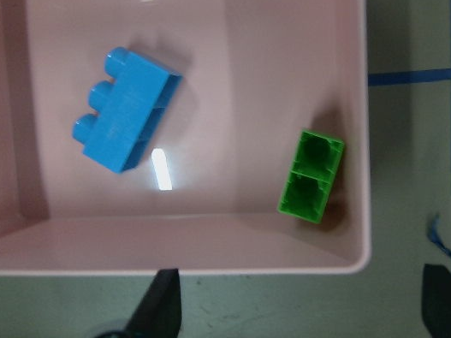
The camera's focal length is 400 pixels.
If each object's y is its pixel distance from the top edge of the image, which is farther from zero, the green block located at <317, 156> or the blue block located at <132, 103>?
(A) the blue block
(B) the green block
B

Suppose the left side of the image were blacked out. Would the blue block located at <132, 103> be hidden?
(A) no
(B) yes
B

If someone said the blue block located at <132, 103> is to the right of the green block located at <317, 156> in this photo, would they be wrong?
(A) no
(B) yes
B

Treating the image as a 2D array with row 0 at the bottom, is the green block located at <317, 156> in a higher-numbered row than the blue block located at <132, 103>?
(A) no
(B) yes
A

